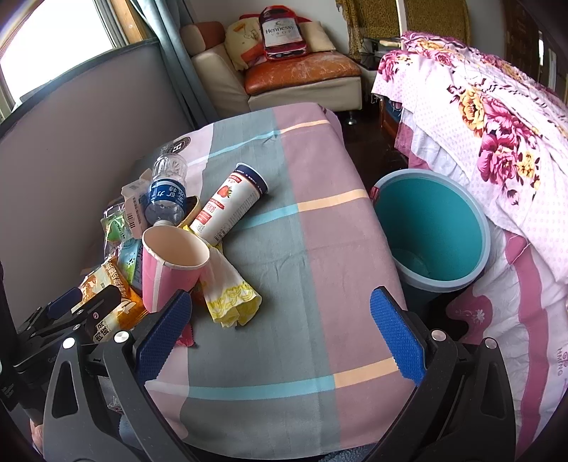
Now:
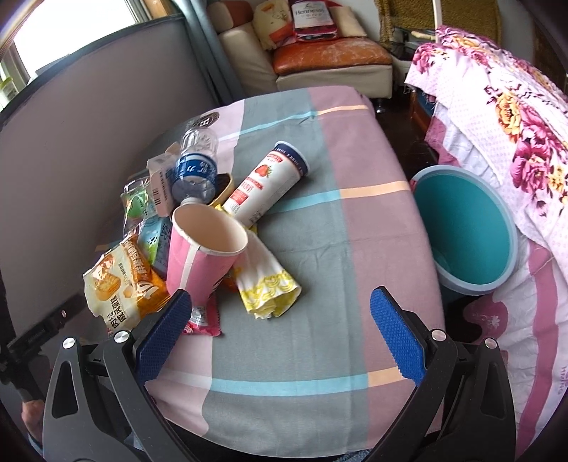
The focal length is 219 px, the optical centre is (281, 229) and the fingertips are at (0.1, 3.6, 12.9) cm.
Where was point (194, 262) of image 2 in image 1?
[162, 277]
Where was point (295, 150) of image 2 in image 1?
[254, 170]
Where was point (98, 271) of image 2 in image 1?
[83, 290]
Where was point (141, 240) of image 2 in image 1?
[120, 261]
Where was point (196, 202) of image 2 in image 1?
[166, 224]
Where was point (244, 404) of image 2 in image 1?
[218, 408]
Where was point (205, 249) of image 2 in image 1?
[169, 264]
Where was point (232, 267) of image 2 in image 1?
[198, 281]
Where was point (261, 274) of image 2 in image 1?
[224, 286]
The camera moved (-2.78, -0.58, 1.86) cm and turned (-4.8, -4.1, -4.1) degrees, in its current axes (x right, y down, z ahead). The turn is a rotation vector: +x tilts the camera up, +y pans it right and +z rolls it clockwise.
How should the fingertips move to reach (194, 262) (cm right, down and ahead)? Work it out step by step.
Match in image 1: (162, 277)
Lens distortion: too large to triangulate
Depth by eye ~ 16.3 cm
Right of the camera ~ -6.9 cm
Down from the camera ~ 2.7 cm
Offset = (right, down, depth) - fingertips = (-6.9, 2.7, 16.3) - (0.1, 3.6, 12.9) = (-7.0, -0.9, 3.4) cm
Between the fingers? no
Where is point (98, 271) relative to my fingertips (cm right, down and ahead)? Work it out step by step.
Match in image 1: (83, 290)
Lens distortion: too large to triangulate
Depth by eye ~ 20.3 cm
Right of the camera ~ -23.4 cm
Down from the camera ~ 5.4 cm
Offset = (right, down, depth) - fingertips = (-23.4, 5.4, 20.3) - (0.1, 3.6, 12.9) = (-23.5, 1.8, 7.4) cm
Between the fingers? no
